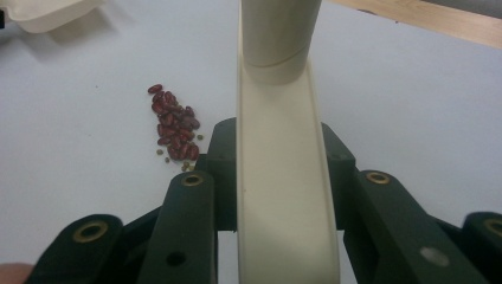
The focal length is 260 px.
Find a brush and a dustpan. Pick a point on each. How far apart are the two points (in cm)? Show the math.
Brush: at (282, 173), depth: about 7.4 cm
Dustpan: at (46, 12), depth: about 32.7 cm
Gap in the image plane: about 32.1 cm
Depth gap = 32.7 - 7.4 = 25.3 cm
Distance = sqrt(gap in the image plane^2 + depth gap^2) = sqrt(32.1^2 + 25.3^2) = 40.9 cm
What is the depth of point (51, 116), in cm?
27.3
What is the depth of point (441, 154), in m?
0.211
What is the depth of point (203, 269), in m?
0.048
